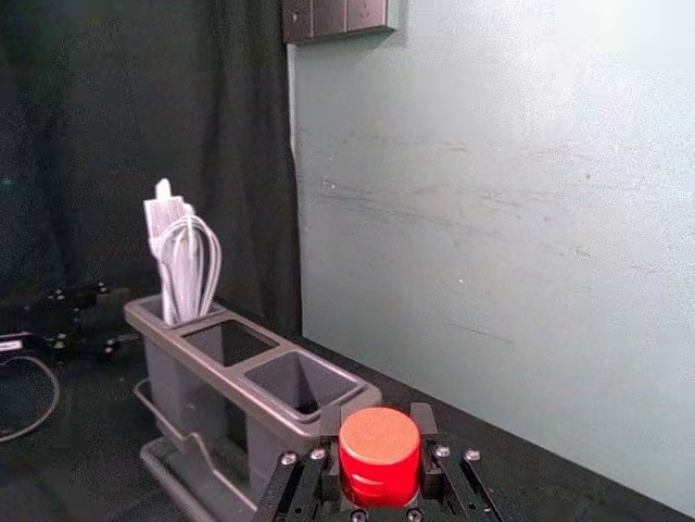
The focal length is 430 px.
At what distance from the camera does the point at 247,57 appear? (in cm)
86.4cm.
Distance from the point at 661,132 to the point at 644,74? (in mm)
76mm.
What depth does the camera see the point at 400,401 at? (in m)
0.483m.
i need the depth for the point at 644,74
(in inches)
21.1in.
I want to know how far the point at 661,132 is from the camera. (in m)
0.537m.
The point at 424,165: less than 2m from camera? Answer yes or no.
Yes.
